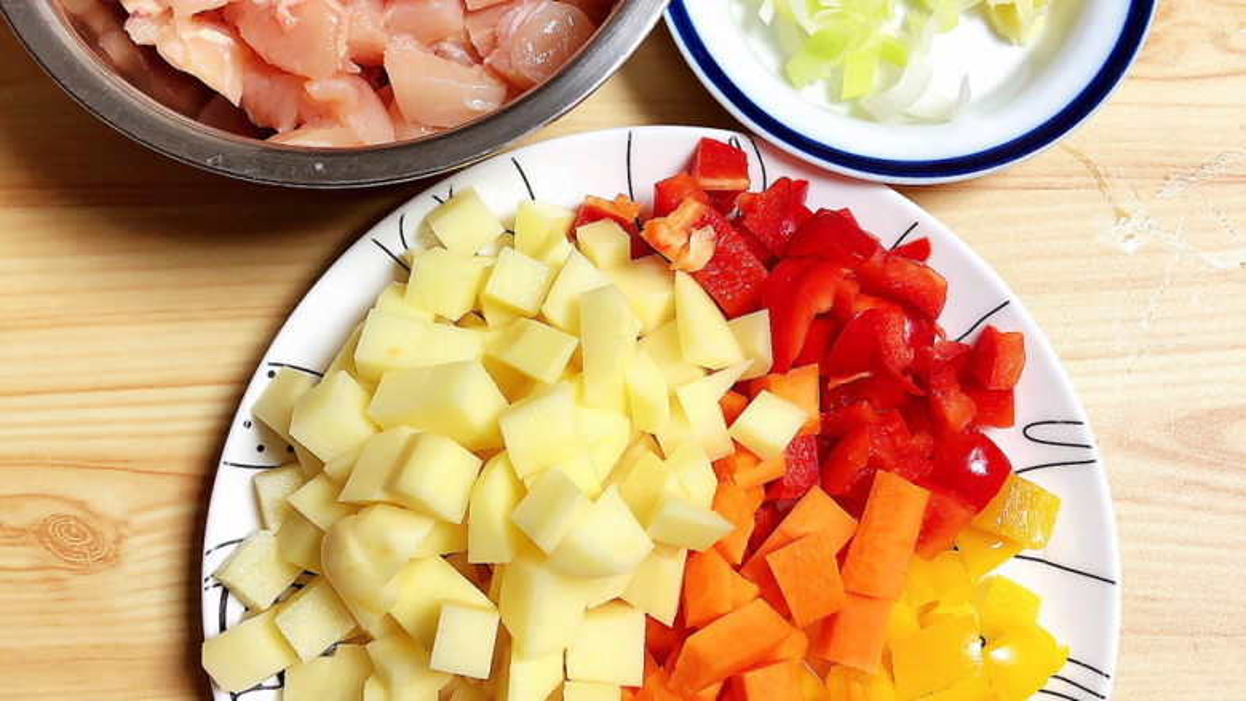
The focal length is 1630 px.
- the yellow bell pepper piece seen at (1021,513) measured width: 0.02 metres.
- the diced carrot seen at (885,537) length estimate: 0.03 metres.
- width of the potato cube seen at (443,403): 0.02 metres.
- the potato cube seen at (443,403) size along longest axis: 0.03 metres.
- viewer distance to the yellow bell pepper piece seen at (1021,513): 0.47 metres.
